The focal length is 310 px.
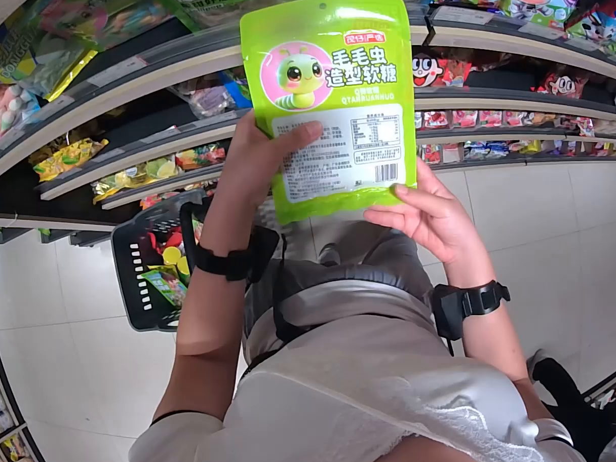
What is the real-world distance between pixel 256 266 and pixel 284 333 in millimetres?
92

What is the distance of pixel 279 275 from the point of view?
51.1cm

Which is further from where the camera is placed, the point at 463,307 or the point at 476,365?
the point at 463,307

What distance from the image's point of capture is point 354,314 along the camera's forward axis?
0.368 meters

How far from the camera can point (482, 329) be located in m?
0.329

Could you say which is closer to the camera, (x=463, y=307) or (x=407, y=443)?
(x=407, y=443)

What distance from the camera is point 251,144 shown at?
0.311 meters

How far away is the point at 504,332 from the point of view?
0.318 metres

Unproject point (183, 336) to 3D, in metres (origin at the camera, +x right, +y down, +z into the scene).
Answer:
(-0.154, 0.125, 0.344)

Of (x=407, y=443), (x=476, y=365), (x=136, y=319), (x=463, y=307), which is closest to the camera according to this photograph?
(x=407, y=443)

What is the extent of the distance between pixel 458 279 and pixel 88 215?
1.176 meters

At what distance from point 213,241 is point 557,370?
171.4 cm

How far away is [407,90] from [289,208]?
0.192m

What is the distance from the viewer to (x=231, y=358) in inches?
13.58

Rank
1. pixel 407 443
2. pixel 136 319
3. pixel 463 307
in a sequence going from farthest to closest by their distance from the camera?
pixel 136 319
pixel 463 307
pixel 407 443

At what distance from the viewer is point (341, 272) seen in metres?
0.443

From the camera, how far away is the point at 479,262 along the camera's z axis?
1.092 feet

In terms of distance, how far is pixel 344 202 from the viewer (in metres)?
0.358

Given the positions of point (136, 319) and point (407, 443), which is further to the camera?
point (136, 319)

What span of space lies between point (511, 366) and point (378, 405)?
0.802 ft

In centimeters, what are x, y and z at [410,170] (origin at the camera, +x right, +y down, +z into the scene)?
(11.9, -7.3, 34.8)

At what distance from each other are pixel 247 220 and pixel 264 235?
0.071m

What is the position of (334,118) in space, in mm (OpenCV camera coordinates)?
(27, -118, 310)
